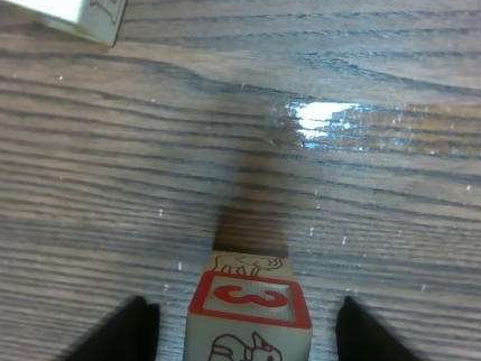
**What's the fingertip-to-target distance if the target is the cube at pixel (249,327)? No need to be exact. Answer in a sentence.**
Measured from the fingertips, the cube at pixel (249,327) is 1 cm away.

